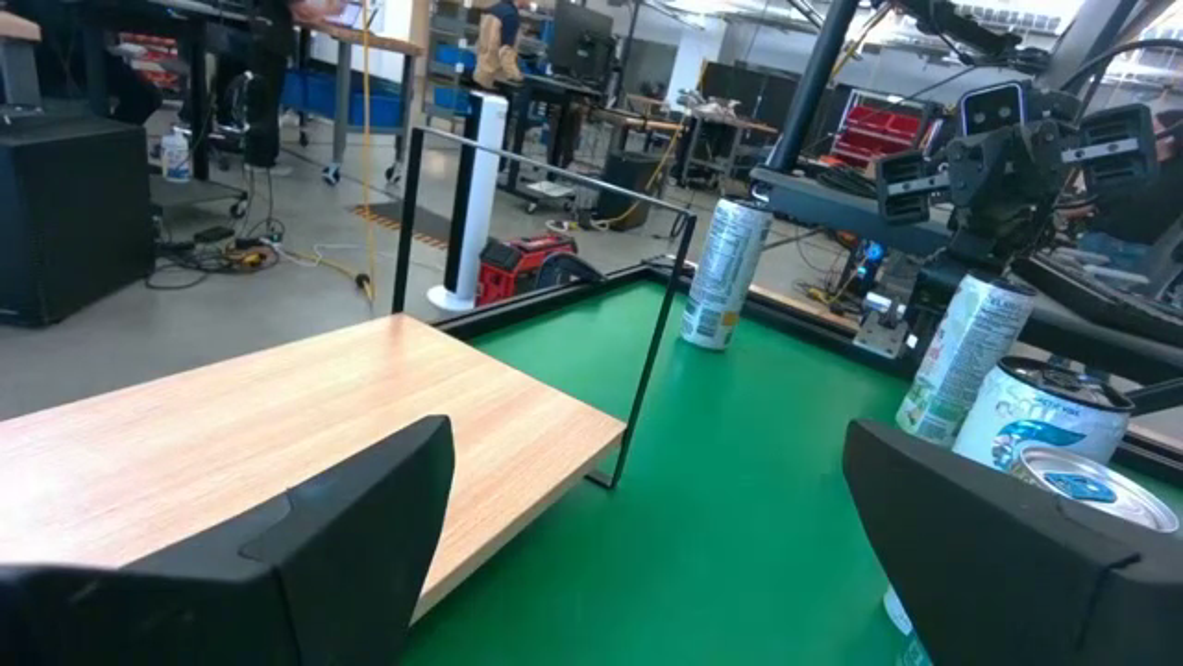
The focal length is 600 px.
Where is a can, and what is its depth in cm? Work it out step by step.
Location: (742, 221)
Edges: (702, 344), (748, 200)
Apparent span = √((748 − 702)² + (344 − 200)²) = 151 px
Real span ≈ 15.2 cm
Depth = focal length × real span ÷ apparent span = 600 × 15.2 ÷ 151 = 60.4 cm
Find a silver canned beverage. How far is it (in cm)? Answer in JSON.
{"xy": [1045, 406], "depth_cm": 27.0}
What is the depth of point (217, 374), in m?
0.319
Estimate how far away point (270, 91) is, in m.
3.080
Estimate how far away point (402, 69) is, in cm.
432.4
